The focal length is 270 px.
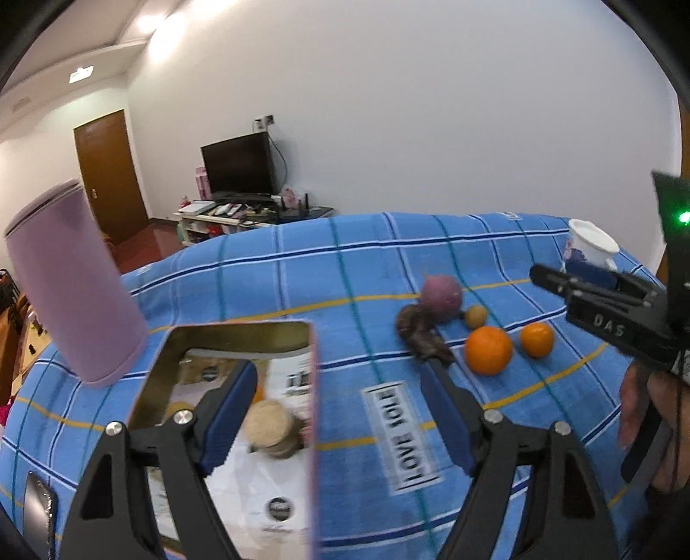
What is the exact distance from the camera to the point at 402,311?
0.25m

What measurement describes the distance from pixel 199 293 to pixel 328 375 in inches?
8.03

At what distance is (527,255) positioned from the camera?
33.8 cm

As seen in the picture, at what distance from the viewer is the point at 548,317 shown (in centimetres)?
25.2

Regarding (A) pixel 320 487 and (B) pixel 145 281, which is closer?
(A) pixel 320 487

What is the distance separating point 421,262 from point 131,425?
361 millimetres

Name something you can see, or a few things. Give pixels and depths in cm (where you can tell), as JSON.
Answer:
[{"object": "blue checked cloth", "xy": [302, 275], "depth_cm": 31.3}, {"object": "pink kettle", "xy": [73, 288]}]

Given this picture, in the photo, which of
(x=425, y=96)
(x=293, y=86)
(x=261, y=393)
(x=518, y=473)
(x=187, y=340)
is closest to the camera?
(x=518, y=473)

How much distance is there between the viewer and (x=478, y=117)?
0.88 m

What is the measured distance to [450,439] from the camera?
0.08m

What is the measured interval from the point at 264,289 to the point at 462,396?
10.27 inches

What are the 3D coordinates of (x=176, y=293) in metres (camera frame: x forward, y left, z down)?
(0.314, 0.223, -0.002)

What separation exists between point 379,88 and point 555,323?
1333 millimetres

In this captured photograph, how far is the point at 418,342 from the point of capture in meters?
0.22

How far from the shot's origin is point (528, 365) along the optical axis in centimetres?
20.8

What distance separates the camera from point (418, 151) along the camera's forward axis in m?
1.14

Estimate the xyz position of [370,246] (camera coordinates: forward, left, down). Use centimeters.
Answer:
(33.7, -4.1, -6.3)
